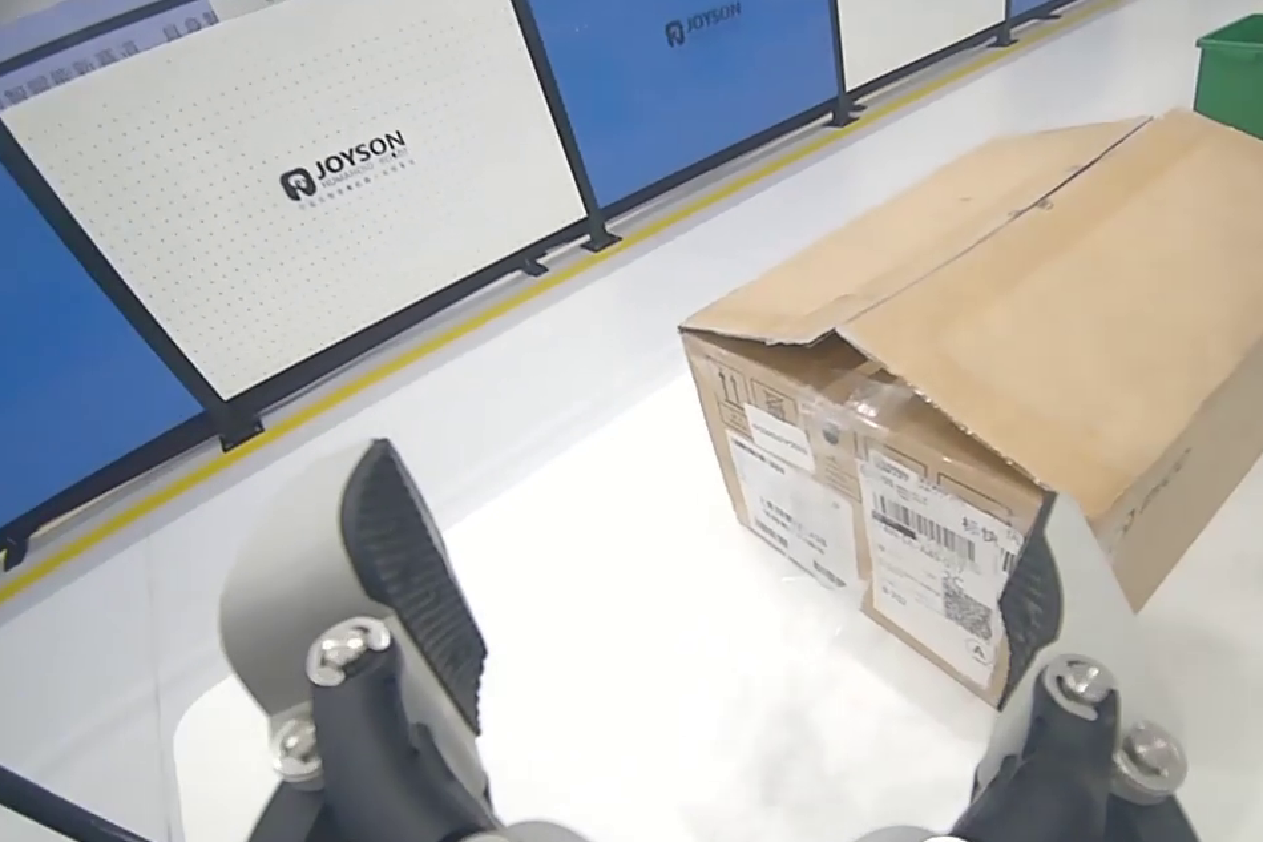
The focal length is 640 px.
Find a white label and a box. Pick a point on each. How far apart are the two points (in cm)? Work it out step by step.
White label: at (795, 514), depth ≈ 36.4 cm
Box: at (1097, 314), depth ≈ 26.7 cm
Offset in the image plane ≈ 14.8 cm
Depth offset = 36.4 − 26.7 = 9.7 cm
Straight-line distance = √(offset in the image plane² + depth offset²) = √(14.8² + 9.7²) = 17.7 cm
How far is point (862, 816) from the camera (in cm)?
30.4
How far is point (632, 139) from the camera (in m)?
2.530
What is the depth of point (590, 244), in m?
2.658
